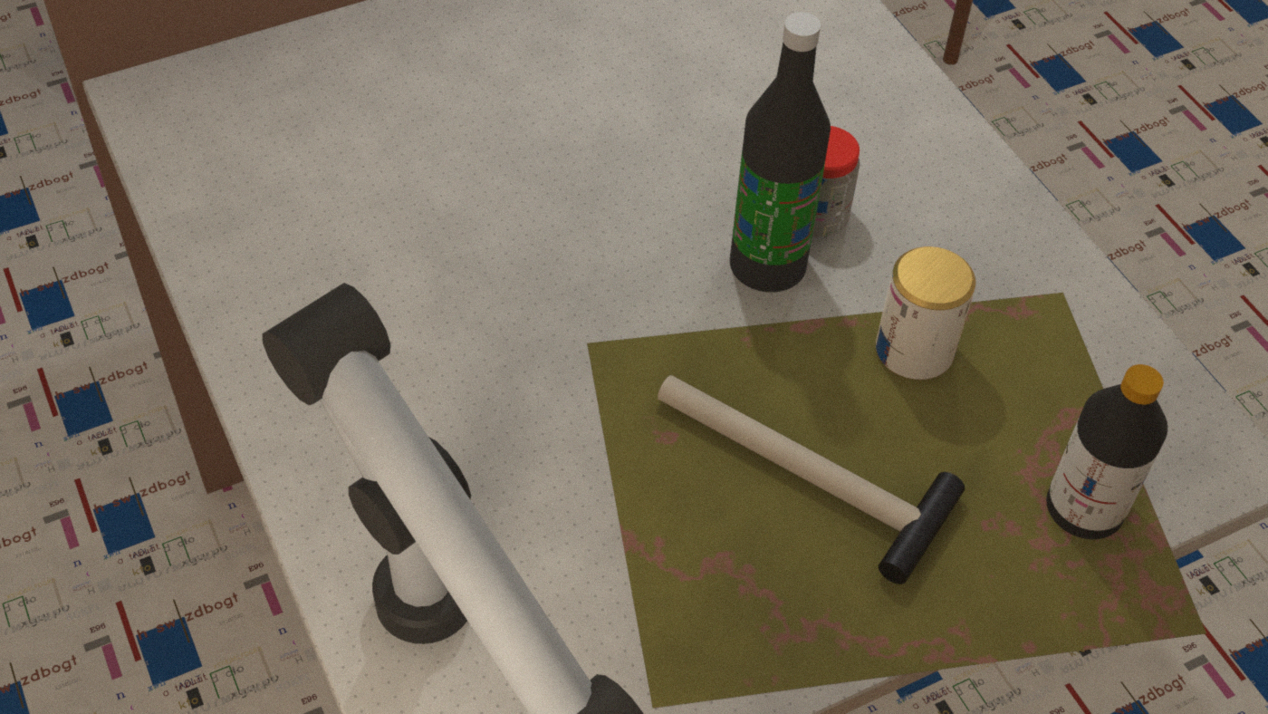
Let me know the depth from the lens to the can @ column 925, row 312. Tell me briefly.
1.41 m from the camera.

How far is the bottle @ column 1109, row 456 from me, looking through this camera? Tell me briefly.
1.30 m or so.

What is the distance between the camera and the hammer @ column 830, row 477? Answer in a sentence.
Its depth is about 1.39 m.

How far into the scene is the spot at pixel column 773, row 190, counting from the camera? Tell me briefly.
1.44 m.

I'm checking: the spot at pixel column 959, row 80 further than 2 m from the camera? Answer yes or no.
yes

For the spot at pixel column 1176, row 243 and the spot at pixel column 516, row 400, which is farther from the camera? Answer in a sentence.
The spot at pixel column 1176, row 243 is the more distant one.

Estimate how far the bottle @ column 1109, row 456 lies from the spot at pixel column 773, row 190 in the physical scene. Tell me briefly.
0.37 m or so.

